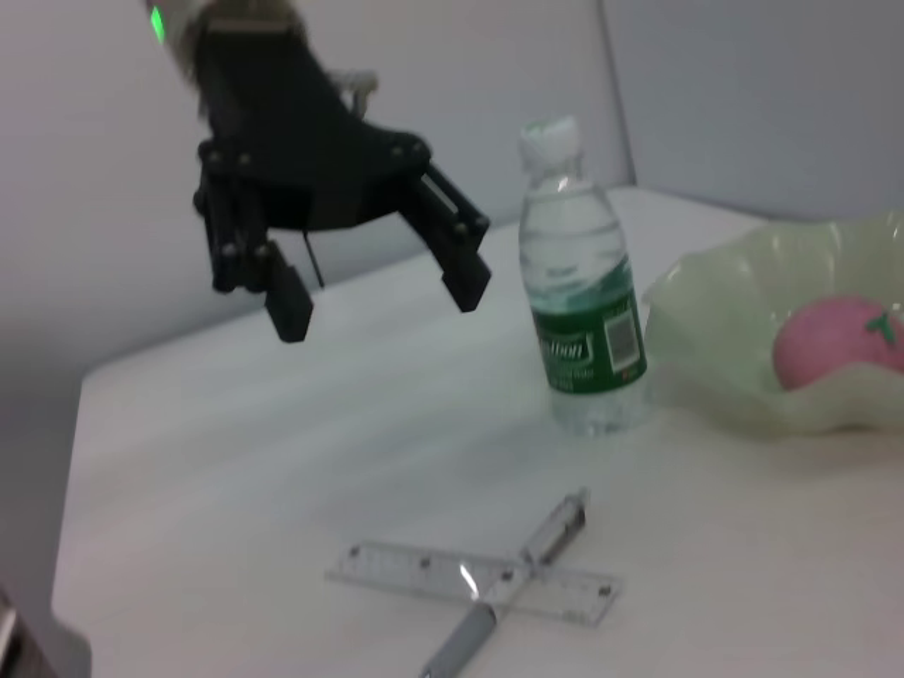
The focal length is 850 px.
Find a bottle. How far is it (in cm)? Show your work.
Position in the image: (582, 325)
Edge pixels: (541, 125), (615, 430)
Size in pixels = sqrt((615 - 541)**2 + (430 - 125)**2) = 314 px
Physical size ~ 17.5 cm
Distance = focal length * physical size / size in pixels = 850 * 17.5 / 314 = 47.4 cm
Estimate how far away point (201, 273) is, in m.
0.831
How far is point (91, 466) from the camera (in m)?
0.611
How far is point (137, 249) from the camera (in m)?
0.800
